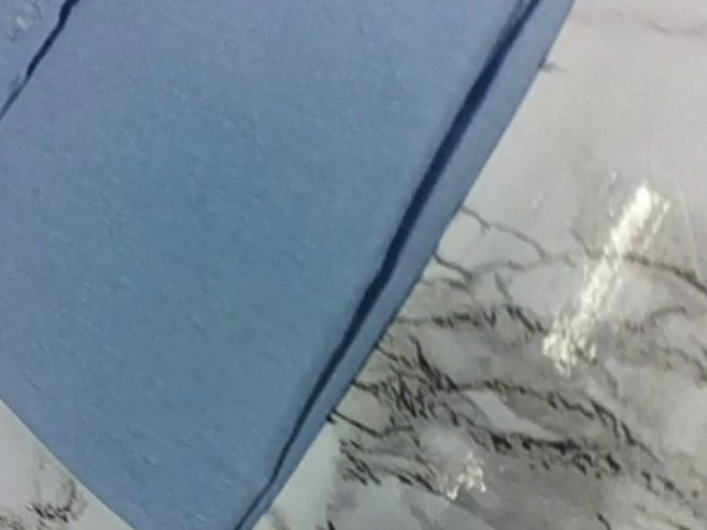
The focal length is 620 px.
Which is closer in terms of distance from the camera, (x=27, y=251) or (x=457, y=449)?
(x=457, y=449)

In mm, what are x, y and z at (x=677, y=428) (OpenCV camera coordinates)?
(71, 34, 120)

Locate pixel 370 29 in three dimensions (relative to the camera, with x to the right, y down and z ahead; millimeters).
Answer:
(5, -58, 146)

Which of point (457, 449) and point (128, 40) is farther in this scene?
point (128, 40)

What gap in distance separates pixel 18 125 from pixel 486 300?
0.145 metres

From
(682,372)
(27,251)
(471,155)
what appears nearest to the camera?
(682,372)

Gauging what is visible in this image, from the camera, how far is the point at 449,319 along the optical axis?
5.45 inches

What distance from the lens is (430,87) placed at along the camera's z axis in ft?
0.470

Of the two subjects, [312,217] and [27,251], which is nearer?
[312,217]

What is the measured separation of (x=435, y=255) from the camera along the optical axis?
14.2 cm

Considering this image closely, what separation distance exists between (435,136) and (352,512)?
8.9 cm

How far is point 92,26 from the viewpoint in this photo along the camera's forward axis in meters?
0.164

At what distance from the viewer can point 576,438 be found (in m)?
0.126

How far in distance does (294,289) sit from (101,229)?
0.058 metres

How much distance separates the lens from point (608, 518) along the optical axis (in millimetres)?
120

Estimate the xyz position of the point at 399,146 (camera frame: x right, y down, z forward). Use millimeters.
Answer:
(11, -27, 143)

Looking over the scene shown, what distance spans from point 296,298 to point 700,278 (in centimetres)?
9.4

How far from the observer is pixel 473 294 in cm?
13.8

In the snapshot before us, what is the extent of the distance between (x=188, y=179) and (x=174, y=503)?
84mm

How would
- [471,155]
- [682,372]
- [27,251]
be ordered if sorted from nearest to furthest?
[682,372] → [471,155] → [27,251]

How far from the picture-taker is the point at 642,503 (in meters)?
0.119

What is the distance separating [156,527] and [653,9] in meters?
0.186

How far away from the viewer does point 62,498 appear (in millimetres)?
157
